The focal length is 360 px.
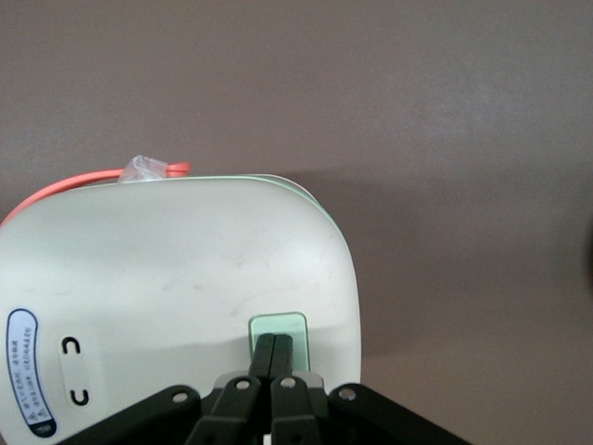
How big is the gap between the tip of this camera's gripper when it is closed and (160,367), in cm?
5.3

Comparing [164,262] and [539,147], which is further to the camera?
[539,147]

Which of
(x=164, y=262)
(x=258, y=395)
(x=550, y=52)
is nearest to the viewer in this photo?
(x=258, y=395)

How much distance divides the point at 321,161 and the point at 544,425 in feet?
1.168

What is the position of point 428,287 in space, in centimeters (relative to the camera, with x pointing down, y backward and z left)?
(6.2, -34.3, -12.3)

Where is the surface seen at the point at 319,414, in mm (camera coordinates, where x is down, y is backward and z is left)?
(52, -95, -5)

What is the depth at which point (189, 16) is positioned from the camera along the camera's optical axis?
0.995 feet

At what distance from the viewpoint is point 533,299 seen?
0.344 meters

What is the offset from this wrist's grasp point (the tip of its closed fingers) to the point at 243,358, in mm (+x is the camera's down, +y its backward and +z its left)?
(6, -2, 16)

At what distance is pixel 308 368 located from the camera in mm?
159

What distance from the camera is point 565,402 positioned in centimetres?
36.2

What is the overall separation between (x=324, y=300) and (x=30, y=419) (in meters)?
0.146

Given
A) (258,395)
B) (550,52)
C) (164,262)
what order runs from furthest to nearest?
(550,52) → (164,262) → (258,395)

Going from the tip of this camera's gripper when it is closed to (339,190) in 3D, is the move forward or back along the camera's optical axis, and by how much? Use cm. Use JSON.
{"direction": "forward", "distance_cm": 17.3}

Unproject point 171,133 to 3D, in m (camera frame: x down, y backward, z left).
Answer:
(-0.081, -0.320, 0.116)

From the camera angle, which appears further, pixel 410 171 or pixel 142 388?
pixel 410 171

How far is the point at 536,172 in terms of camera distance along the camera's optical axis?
32.4 cm

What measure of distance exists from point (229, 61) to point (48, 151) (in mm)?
184

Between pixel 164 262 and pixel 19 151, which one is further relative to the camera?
pixel 19 151

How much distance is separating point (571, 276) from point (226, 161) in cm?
34.5

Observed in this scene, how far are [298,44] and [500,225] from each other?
247 millimetres

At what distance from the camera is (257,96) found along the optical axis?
1.031ft

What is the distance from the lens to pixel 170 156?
0.323m

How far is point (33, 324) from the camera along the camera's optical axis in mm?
153

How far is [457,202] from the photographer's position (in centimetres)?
32.9

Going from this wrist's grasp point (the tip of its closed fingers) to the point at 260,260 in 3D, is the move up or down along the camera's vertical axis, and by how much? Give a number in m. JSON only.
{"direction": "up", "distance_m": 0.038}

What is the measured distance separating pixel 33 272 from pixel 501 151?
35.2cm
